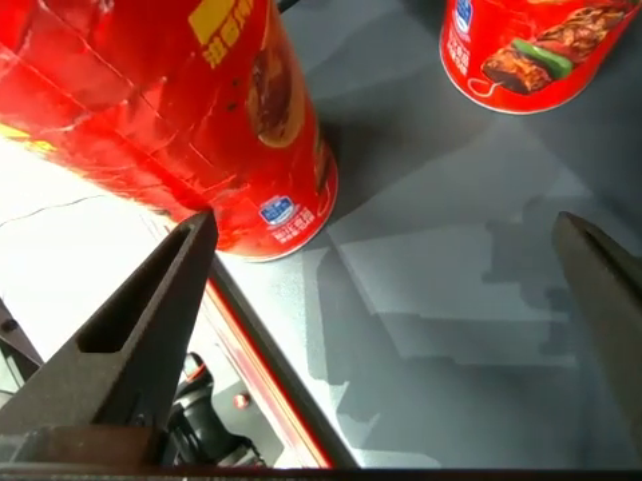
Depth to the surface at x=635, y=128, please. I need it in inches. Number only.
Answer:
6.6
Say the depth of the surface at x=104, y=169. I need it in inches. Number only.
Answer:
3.9
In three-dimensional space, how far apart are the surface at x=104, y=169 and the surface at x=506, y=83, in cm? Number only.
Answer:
14.1
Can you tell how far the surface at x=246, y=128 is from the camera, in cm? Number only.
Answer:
10.7
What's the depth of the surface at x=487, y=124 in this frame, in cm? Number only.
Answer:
18.0
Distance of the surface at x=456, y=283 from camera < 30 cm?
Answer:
Yep.
